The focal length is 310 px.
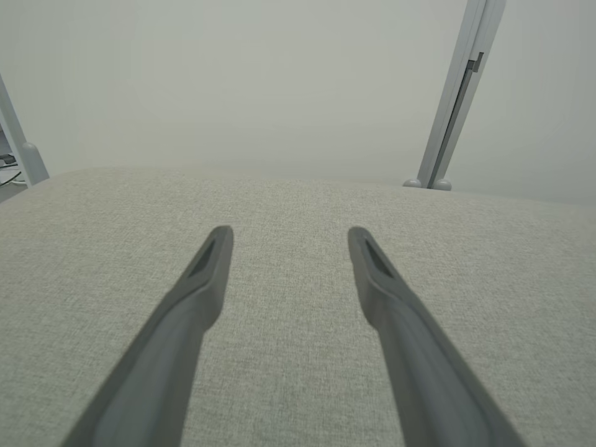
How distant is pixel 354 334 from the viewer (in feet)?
0.649

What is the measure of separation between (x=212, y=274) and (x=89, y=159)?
2.822ft

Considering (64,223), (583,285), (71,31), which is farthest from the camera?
(71,31)

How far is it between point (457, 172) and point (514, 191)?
5.56 inches

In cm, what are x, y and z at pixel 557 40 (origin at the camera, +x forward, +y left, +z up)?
(50.5, -46.4, 32.8)

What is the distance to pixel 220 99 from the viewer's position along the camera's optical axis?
0.622 metres

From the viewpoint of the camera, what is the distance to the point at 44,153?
0.768 metres

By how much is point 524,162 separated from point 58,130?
42.49 inches

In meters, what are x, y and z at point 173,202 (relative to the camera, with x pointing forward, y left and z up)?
(0.331, 0.135, 0.023)

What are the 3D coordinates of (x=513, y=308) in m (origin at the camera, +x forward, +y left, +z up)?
(0.216, -0.156, -0.062)

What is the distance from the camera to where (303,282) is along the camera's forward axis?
0.233 metres

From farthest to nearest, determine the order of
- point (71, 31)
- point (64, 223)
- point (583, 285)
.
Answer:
point (71, 31) > point (64, 223) > point (583, 285)

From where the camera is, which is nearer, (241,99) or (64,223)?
(64,223)

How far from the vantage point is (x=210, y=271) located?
84 mm

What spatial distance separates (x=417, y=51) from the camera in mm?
536

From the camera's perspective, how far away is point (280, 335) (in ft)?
0.644

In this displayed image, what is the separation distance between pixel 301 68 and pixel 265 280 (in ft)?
1.577

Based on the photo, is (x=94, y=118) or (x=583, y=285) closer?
(x=583, y=285)

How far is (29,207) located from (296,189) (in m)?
0.299

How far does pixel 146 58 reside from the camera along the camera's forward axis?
0.594m

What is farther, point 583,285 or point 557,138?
point 557,138

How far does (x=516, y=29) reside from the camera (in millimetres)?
506

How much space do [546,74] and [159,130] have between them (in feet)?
2.606
